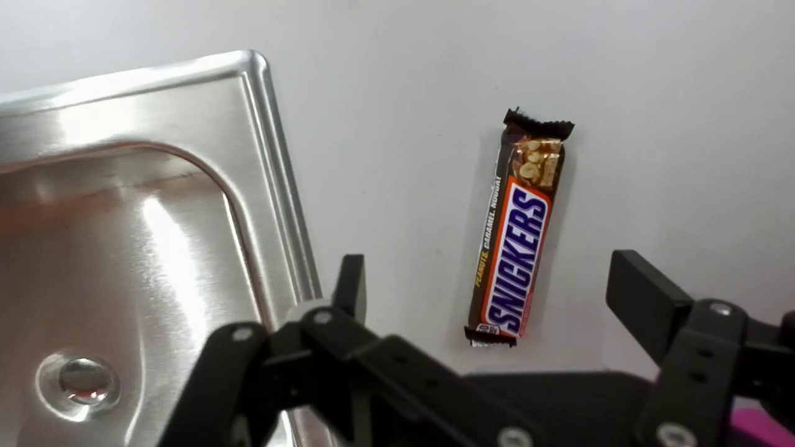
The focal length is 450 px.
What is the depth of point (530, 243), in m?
0.23
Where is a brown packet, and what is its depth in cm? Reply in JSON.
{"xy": [531, 157], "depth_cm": 21.9}
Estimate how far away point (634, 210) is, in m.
0.25
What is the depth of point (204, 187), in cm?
23.7
